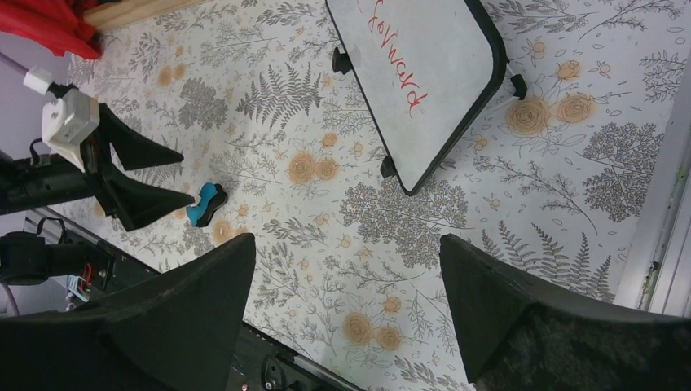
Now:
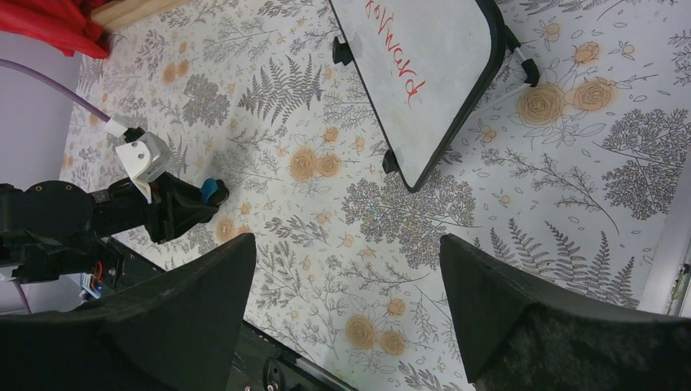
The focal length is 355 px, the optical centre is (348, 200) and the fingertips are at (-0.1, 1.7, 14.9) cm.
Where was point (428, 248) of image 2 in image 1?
[423, 248]
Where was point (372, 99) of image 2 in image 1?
[371, 107]
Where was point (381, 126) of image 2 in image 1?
[380, 133]
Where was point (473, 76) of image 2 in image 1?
[475, 92]
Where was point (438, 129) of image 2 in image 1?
[439, 138]
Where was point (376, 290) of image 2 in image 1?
[373, 288]
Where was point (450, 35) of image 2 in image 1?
[454, 54]
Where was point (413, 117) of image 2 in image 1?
[413, 126]
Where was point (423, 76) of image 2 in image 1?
[425, 89]
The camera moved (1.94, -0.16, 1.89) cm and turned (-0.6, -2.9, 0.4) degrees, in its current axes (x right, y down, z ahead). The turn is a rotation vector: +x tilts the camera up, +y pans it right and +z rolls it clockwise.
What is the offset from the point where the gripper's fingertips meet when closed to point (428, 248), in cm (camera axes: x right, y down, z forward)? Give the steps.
Match in image 1: (423, 248)
Lens distortion: small
Corrected for the turn = (423, 248) rotated by (0.6, 2.9, -0.4) degrees = (442, 244)
Disparity in x = 442 - 428 = 14 px
Pixels from centre = 442 - 348 = 94 px
Depth = (focal length * move right - pixels from centre * move ahead) / disparity = (355 * 1.94 - 94 * 1.89) / 14 = (688.7 - 177.66) / 14 = 511.04 / 14 = 36.5 cm
Right of the camera = (x - centre x) * depth / focal length = (428 - 348) * 36.5 / 355 = 8.2 cm
Down from the camera = (y - centre y) * depth / focal length = (248 - 200) * 36.5 / 355 = 4.9 cm
From the fingertips = (right, down, depth) - fingertips = (8.2, 4.9, 36.5) - (-0.1, 1.7, 14.9) = (8.3, 3.2, 21.6) cm
Would closing now pinch that exact spot? no
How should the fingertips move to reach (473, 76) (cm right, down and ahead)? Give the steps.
Match in image 1: (475, 92)
Lens distortion: small
Corrected for the turn = (475, 92) rotated by (0.6, 2.9, -0.4) degrees = (495, 85)
Disparity in x = 495 - 473 = 22 px
Pixels from centre = 495 - 348 = 147 px
Depth = (focal length * move right - pixels from centre * move ahead) / disparity = (355 * 1.94 - 147 * 1.89) / 22 = (688.7 - 277.83) / 22 = 410.87 / 22 = 18.7 cm
Right of the camera = (x - centre x) * depth / focal length = (473 - 348) * 18.7 / 355 = 6.6 cm
Down from the camera = (y - centre y) * depth / focal length = (76 - 200) * 18.7 / 355 = -6.5 cm
From the fingertips = (right, down, depth) - fingertips = (6.6, -6.5, 18.7) - (-0.1, 1.7, 14.9) = (6.7, -8.2, 3.8) cm
Would closing now pinch that exact spot? no
